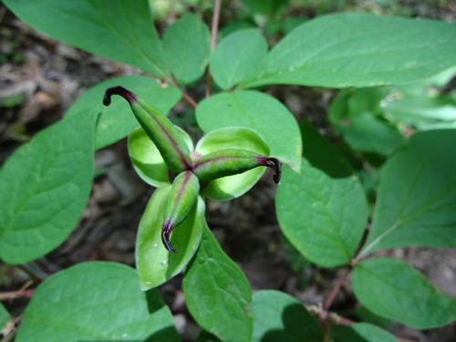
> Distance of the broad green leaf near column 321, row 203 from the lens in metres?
0.219 metres
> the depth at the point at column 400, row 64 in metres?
0.188 metres
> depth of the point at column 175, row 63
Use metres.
0.231 metres
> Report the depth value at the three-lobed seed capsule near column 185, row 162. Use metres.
0.156 metres
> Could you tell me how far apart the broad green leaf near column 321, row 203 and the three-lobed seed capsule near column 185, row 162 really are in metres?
0.086 metres
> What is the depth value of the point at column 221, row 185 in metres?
0.166 metres
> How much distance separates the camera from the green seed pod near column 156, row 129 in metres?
0.148 metres
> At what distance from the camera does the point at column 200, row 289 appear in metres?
0.172 metres
